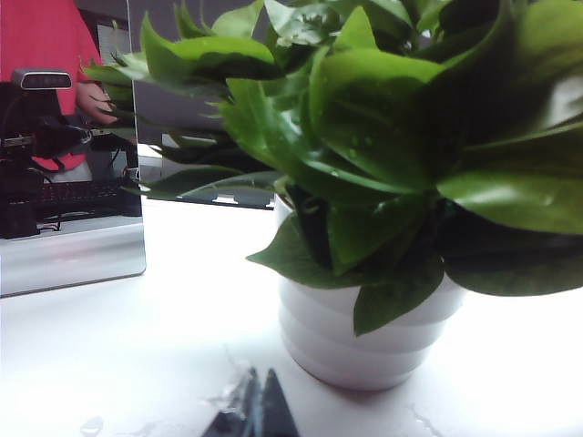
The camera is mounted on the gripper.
Is the potted plant located at (364, 210) located on the left relative to the gripper in this image? True or false?
False.
Give the along-axis distance from the fingertip plane to the potted plant located at (364, 210). Tell me briefly.
3.4 inches ahead.
